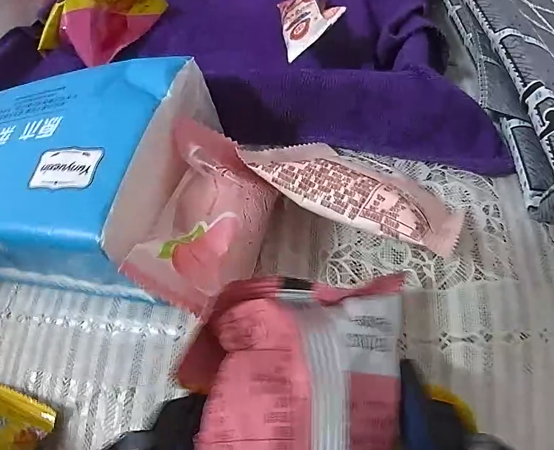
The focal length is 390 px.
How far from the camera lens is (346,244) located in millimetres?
148

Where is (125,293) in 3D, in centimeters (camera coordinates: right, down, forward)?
(-5.6, 2.4, 13.4)

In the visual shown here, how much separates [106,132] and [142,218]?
0.103 feet

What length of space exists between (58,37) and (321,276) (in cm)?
25.6

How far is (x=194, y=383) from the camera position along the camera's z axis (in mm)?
102

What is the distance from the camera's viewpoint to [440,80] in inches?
5.74

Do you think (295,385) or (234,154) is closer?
(295,385)

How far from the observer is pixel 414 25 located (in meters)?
0.165

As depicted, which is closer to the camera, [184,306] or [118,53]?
[184,306]

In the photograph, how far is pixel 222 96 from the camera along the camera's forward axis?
166 millimetres

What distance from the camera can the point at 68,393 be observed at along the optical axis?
12.8 centimetres

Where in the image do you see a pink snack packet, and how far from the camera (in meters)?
(295,420), 0.078 meters

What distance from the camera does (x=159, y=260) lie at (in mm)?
104

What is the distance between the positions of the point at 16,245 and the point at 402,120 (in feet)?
0.505

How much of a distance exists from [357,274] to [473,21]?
0.156 meters

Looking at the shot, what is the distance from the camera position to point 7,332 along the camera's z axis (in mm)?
147

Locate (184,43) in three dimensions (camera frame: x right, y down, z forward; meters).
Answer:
(-0.066, -0.129, 0.250)

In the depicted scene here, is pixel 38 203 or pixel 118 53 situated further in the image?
pixel 118 53

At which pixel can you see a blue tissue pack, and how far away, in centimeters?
(47,173), 11.1 centimeters
